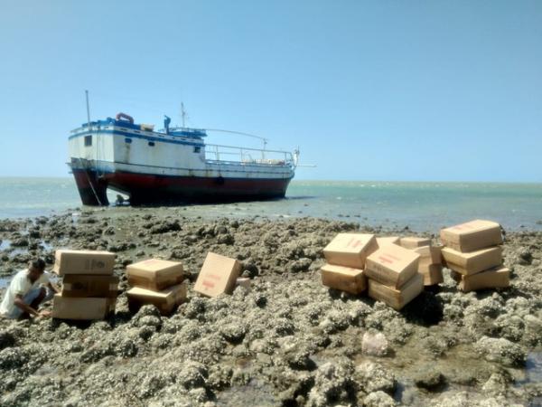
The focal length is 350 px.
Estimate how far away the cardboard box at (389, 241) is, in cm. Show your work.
Edges: (376, 242), (399, 239)
Real size: about 37.6 cm
Size in pixels = sqrt((399 - 376)^2 + (242 - 239)^2) = 23 px
Distance = focal length * real size / size in pixels = 350 * 37.6 / 23 = 572.2 cm
